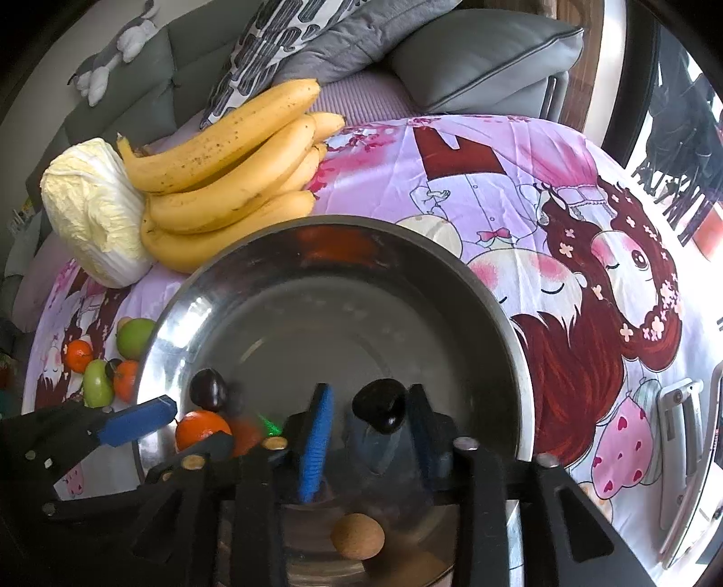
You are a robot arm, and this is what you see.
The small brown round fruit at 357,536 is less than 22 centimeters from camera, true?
Yes
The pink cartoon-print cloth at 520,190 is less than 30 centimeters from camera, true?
Yes
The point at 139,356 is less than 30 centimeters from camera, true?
Yes
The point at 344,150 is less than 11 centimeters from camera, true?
No
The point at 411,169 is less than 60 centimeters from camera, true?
Yes
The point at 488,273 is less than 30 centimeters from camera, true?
Yes
